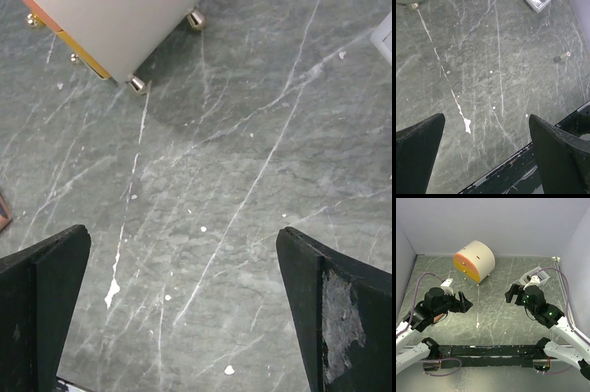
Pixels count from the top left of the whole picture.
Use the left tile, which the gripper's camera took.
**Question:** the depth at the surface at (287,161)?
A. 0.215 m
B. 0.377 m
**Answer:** B

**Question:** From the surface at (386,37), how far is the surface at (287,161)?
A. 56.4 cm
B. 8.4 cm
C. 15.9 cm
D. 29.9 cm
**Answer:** C

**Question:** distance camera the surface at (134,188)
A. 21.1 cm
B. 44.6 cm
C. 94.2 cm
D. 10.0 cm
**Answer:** B

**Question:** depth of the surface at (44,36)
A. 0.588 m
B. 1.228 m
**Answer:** A

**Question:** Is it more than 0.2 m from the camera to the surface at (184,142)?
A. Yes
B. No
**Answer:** A

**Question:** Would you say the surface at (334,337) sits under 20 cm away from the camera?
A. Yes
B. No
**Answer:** A

